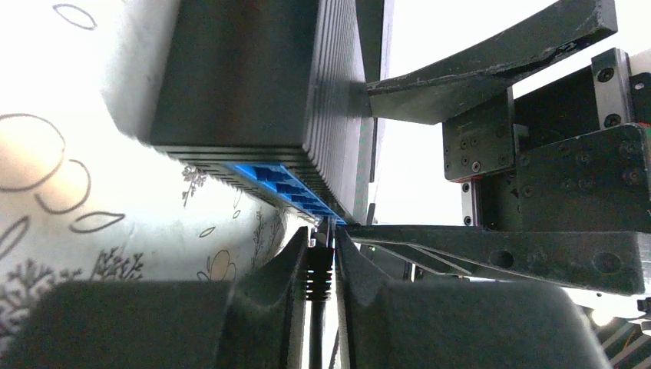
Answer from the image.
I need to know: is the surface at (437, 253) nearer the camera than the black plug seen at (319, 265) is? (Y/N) N
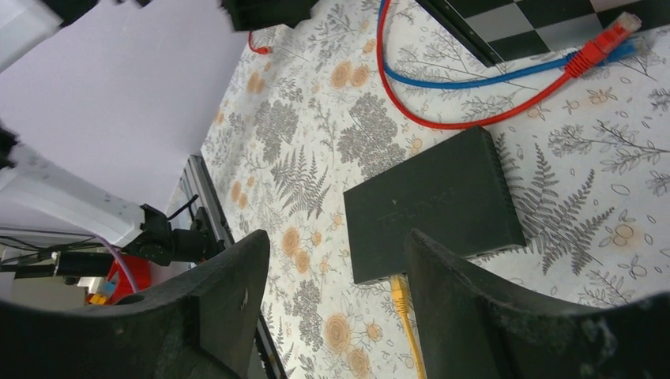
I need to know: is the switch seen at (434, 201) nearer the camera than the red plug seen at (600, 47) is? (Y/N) N
